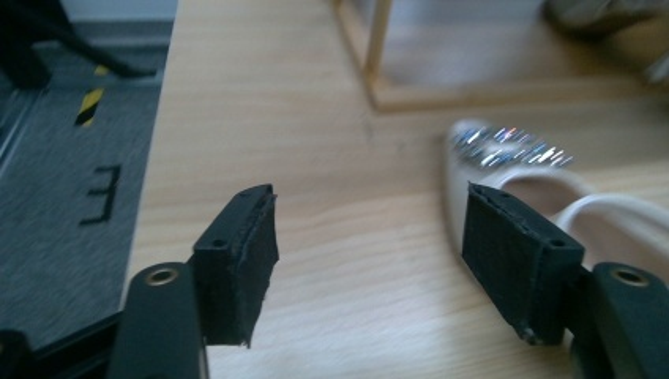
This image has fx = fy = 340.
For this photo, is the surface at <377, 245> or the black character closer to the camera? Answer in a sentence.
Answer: The surface at <377, 245> is the nearer one.
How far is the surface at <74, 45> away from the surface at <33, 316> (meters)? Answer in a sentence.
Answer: They're about 0.896 metres apart.
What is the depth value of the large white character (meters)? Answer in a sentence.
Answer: I can't see the large white character here.
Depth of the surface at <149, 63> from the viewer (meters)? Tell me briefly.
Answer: Depth: 1.316 metres.
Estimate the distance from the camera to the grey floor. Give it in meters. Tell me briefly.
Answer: Estimated at 0.872 metres.
